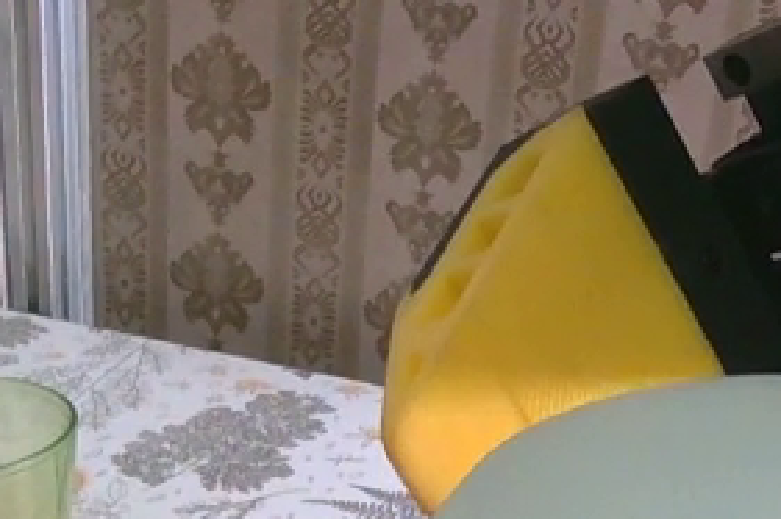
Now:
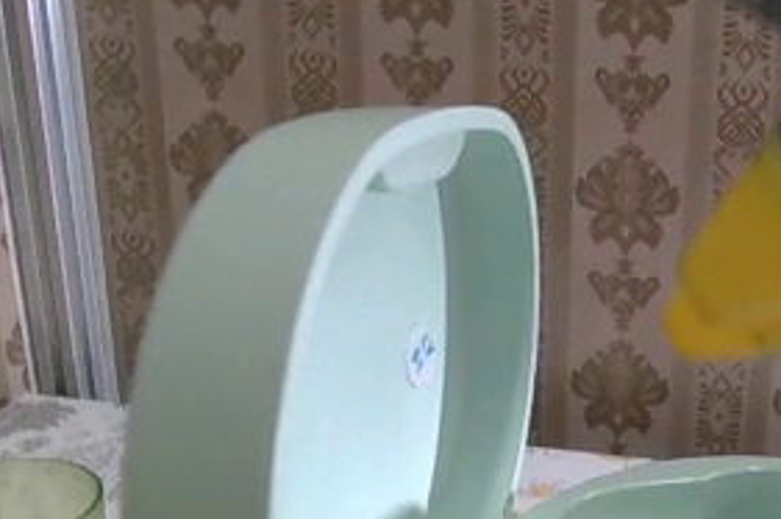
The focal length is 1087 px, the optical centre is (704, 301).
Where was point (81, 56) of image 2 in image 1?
out of view
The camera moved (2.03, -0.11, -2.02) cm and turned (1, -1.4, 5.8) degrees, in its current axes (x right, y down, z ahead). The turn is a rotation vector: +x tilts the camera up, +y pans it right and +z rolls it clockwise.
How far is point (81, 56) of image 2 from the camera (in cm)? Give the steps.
Same point in image 1: out of view, so can't triangulate
Depth ≈ 72.1 cm
